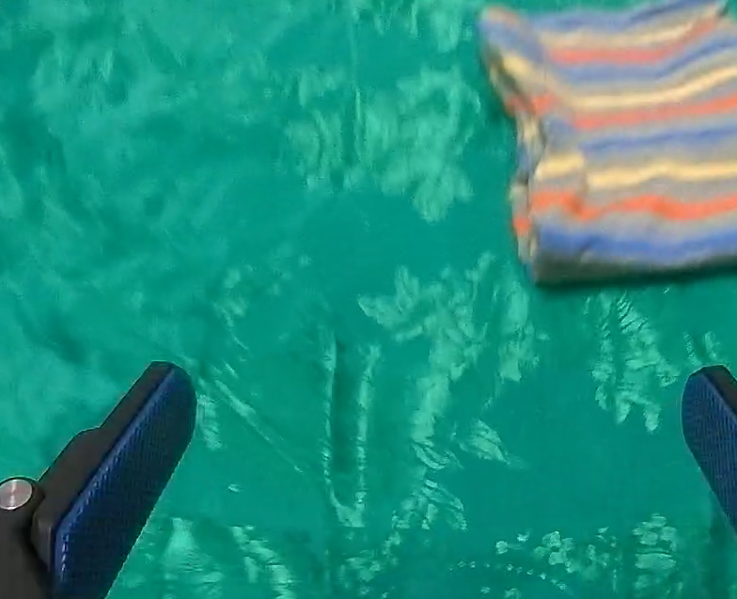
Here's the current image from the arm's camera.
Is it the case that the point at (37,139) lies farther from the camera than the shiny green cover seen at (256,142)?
Yes.
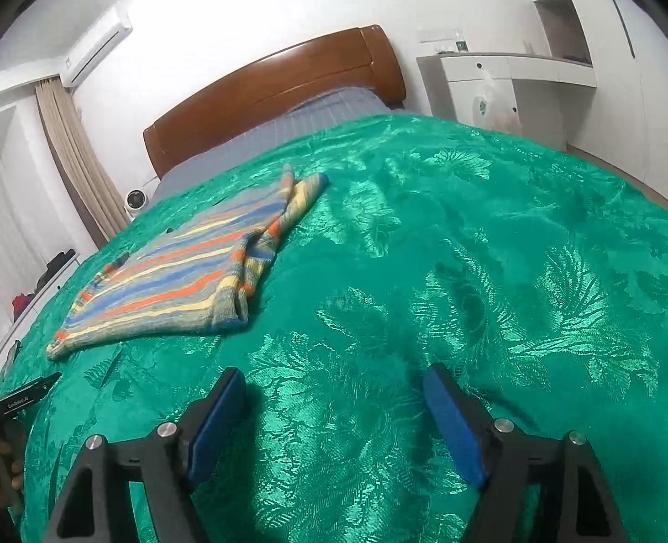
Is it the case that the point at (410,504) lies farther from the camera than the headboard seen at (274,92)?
No.
